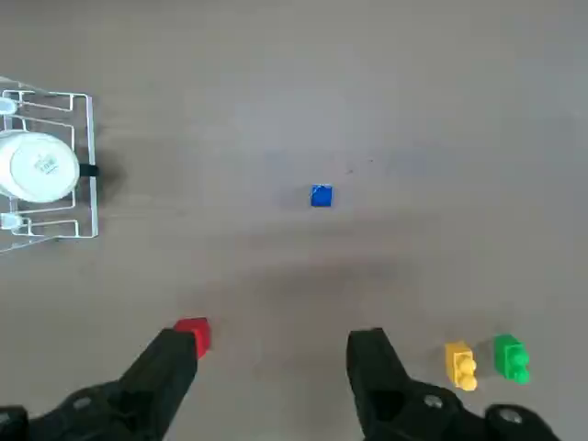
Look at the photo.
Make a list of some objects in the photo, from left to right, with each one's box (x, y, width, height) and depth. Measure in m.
white dish rack: [0, 78, 98, 175], 0.562 m
white cup: [0, 130, 81, 73], 0.428 m
red block: [174, 317, 36, 42], 0.577 m
blue cube: [311, 185, 22, 22], 0.546 m
yellow toy brick: [446, 341, 32, 50], 0.578 m
green toy brick: [494, 334, 36, 50], 0.579 m

